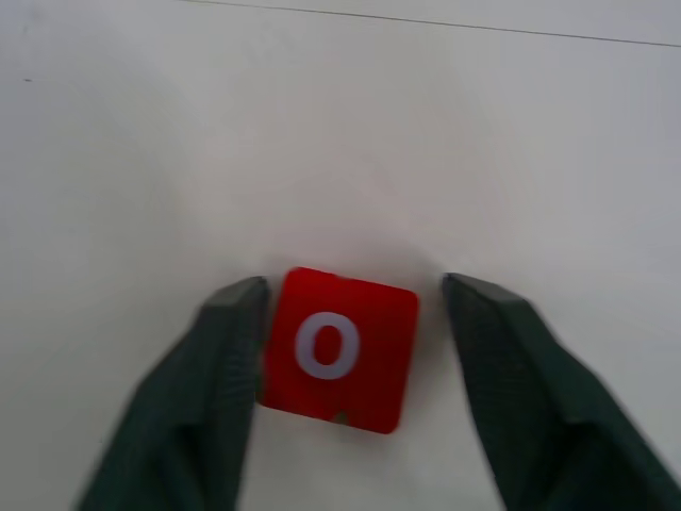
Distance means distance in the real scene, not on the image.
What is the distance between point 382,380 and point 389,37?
100 millimetres

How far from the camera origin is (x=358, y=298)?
0.099 metres

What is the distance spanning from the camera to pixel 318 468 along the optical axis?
0.098 metres

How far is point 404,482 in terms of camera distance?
0.318ft

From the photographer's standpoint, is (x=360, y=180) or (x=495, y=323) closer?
(x=495, y=323)

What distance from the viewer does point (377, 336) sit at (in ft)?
0.317

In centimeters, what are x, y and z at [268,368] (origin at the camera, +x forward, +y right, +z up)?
(9.7, -1.5, -2.6)

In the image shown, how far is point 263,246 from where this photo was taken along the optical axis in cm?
11.3

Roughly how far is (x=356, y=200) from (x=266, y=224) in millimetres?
25

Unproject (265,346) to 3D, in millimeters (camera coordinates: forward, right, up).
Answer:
(98, -16, -21)

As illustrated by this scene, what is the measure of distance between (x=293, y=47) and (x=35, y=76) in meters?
0.080

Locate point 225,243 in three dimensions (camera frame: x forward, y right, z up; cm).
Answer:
(11.4, -3.0, 0.3)

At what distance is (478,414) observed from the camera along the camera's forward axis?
8.4 cm

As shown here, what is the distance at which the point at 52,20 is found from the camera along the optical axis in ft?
0.433

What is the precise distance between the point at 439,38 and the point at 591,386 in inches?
4.15

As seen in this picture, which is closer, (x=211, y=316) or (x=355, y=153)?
(x=211, y=316)

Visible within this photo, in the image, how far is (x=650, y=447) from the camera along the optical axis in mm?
61

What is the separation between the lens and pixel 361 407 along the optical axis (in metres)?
0.094

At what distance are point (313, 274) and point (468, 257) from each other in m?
0.041

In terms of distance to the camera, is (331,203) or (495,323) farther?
(331,203)
